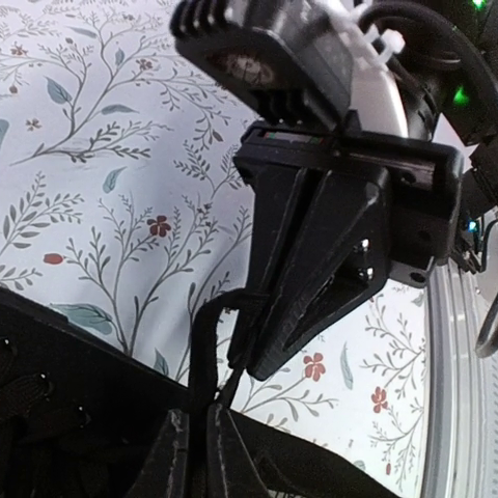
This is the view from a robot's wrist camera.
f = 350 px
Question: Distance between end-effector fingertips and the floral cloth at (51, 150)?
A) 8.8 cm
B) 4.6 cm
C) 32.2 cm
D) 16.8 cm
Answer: D

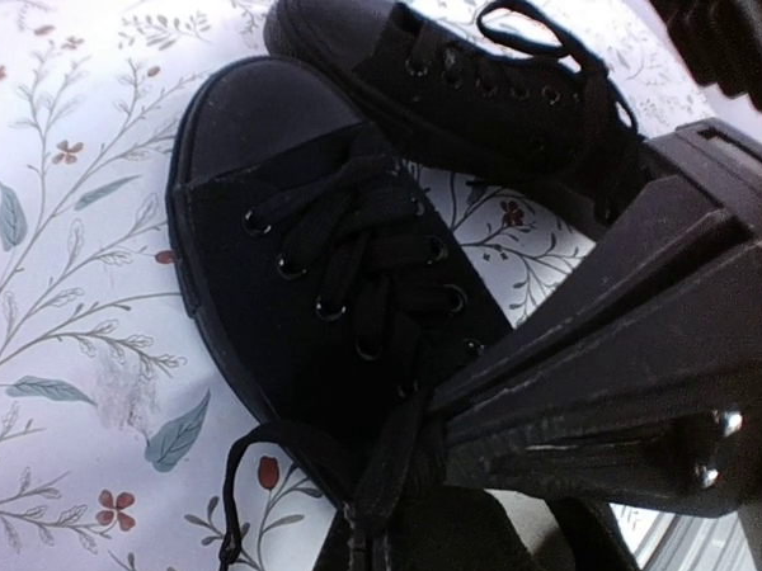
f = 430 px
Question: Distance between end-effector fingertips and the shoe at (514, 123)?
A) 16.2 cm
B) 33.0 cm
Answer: A

